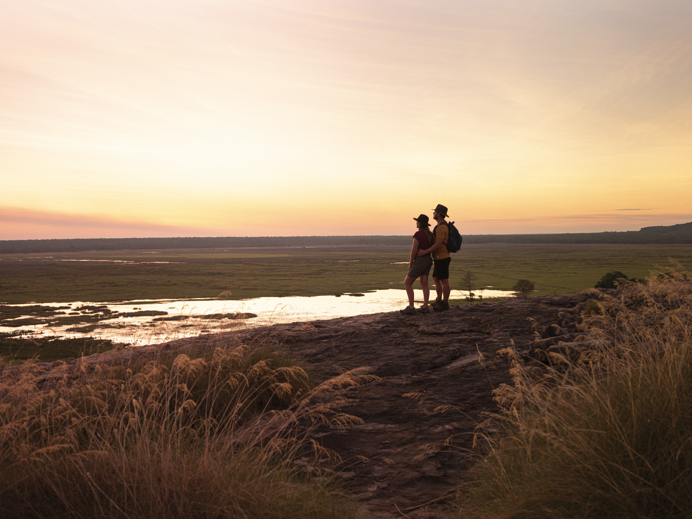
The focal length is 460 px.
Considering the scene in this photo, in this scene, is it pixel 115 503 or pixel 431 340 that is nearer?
pixel 115 503

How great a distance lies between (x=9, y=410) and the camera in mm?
4332

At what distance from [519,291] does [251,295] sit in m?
30.4

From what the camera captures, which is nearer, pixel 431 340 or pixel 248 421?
pixel 248 421

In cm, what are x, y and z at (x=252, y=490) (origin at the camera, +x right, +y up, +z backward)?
(-63, -156, -308)

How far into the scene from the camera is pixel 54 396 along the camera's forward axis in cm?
433

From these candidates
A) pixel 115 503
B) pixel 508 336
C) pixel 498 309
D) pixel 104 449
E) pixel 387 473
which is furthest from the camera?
pixel 498 309

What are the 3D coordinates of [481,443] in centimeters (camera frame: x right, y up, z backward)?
(134, -181, -445)

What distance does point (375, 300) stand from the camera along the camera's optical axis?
47024 mm

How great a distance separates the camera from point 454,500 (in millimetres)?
3701

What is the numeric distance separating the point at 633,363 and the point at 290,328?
23.7 ft

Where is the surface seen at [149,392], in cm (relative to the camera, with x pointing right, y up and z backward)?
(-217, -147, -510)

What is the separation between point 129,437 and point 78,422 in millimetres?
581

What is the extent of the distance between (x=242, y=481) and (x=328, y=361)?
15.4ft

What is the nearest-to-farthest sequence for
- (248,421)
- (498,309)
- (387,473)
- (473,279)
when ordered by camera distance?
(387,473) < (248,421) < (498,309) < (473,279)

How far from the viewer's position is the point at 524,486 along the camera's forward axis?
3003 mm

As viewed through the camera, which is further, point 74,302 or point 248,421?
point 74,302

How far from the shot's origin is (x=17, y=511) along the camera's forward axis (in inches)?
115

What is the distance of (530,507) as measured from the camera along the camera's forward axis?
2.81m

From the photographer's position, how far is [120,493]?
3007 mm

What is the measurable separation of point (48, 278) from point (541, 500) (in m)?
88.1

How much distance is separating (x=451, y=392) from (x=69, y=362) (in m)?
7.86

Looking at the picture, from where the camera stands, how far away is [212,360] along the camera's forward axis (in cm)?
571
